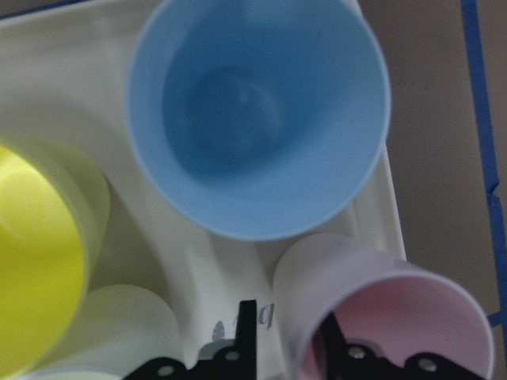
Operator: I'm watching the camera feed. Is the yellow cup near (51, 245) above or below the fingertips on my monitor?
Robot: Above.
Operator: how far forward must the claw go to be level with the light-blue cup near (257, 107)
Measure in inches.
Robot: ~1.3 inches.
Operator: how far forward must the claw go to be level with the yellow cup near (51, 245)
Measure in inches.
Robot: ~0.7 inches.
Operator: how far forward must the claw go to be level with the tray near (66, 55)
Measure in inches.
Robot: ~0.7 inches.
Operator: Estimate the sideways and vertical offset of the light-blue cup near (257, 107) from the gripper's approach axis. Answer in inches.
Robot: 0.5 inches to the left, then 3.8 inches up.
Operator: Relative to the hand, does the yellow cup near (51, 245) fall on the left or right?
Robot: Left.
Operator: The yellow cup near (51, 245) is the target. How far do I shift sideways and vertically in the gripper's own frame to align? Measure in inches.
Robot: 4.3 inches to the left, then 1.2 inches up.
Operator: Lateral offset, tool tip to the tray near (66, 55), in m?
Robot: 0.098 meters to the left.
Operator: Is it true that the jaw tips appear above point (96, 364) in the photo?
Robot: Yes.
